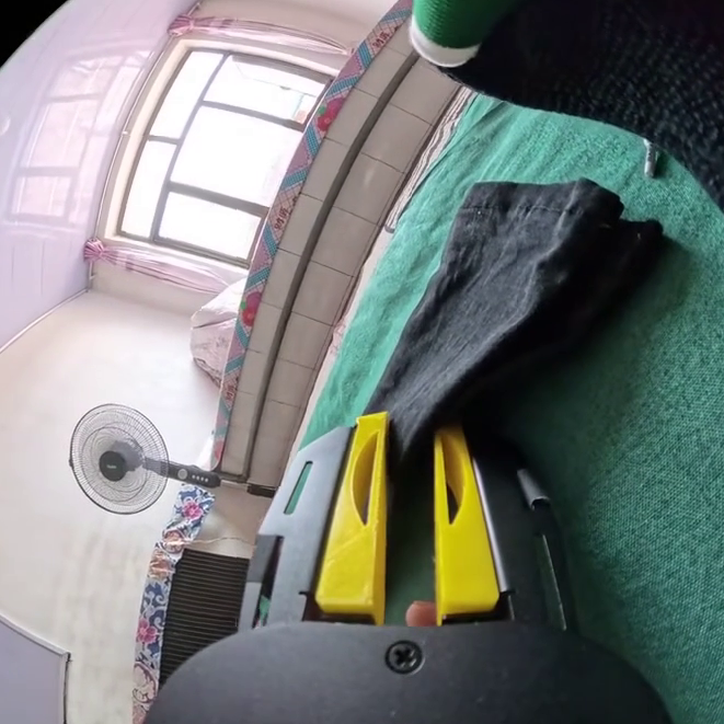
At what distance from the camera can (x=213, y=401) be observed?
315.8cm

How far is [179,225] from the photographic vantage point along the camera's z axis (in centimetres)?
373.1

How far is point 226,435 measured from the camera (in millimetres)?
2078

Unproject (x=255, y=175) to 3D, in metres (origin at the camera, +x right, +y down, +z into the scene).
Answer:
(-1.420, -2.433, 3.623)

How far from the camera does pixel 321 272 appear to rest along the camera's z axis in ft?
5.452

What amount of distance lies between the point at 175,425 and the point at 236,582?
1701 mm

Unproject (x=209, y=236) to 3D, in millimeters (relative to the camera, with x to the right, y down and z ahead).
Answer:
(-2082, -1758, 3885)

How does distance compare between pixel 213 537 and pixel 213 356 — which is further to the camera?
pixel 213 356

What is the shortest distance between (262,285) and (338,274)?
41.7cm

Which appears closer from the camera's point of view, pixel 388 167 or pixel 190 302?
pixel 388 167

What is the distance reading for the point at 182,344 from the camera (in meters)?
3.649

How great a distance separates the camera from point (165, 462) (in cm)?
161.6

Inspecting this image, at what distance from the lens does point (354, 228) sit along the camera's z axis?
157.1 cm

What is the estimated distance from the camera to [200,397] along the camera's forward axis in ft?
10.373

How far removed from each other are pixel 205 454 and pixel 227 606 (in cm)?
136.2

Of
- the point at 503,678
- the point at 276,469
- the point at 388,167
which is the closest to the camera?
the point at 503,678

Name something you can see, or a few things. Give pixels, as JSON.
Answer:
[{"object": "pants", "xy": [510, 296]}]

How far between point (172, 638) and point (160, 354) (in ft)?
9.977
